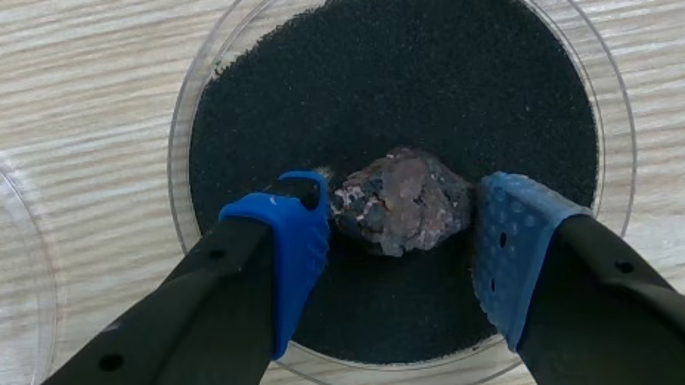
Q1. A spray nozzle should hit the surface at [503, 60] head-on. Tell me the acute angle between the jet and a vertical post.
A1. 3°

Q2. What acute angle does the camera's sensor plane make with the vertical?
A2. 84°

